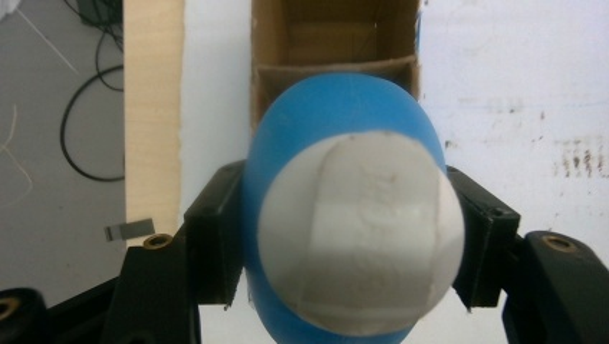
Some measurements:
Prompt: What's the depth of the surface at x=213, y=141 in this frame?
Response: 36.4 cm

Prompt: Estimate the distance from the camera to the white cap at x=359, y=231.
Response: 5.9 cm

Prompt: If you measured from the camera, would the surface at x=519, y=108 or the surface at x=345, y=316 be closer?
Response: the surface at x=345, y=316

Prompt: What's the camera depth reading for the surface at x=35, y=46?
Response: 111.4 cm

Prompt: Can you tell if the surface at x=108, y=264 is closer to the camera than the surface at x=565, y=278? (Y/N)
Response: N

